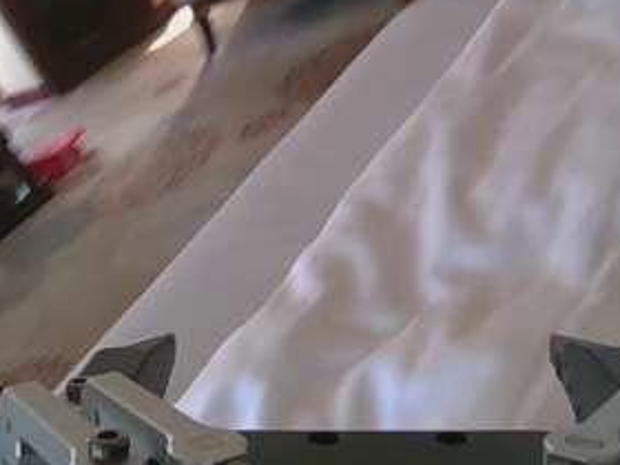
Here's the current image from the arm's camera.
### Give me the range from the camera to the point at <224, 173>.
2726 millimeters

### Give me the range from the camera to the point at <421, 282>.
611 millimeters

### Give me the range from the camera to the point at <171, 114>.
3536 millimeters

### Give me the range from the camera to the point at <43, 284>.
2667 millimeters

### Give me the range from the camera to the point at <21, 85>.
4927 millimeters

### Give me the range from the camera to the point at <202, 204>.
2594 millimeters

